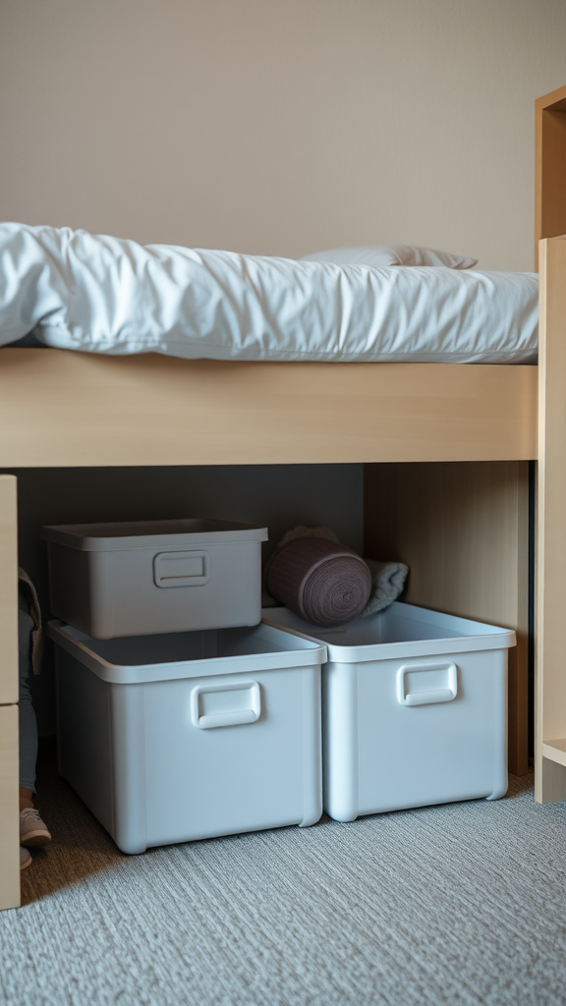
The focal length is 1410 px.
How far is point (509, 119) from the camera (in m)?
3.653
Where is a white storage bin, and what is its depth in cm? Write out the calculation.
Pixel: (191, 730)
Opposite edges: (57, 720), (319, 741)
Span in pixels = sqrt((319 - 57)**2 + (741 - 720)**2) = 263 px
Real span ~ 47.3 cm
Distance from the camera = focal length * real span / span in pixels = 1410 * 47.3 / 263 = 253.6 cm
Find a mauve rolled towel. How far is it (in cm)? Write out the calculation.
Pixel: (320, 581)
Opposite edges: (271, 562), (367, 598)
Span in pixels = sqrt((367 - 271)**2 + (598 - 562)**2) = 103 px
Real span ~ 22.2 cm
Distance from the camera = focal length * real span / span in pixels = 1410 * 22.2 / 103 = 303.9 cm
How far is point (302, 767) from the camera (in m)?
2.577
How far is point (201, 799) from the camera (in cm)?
250.8
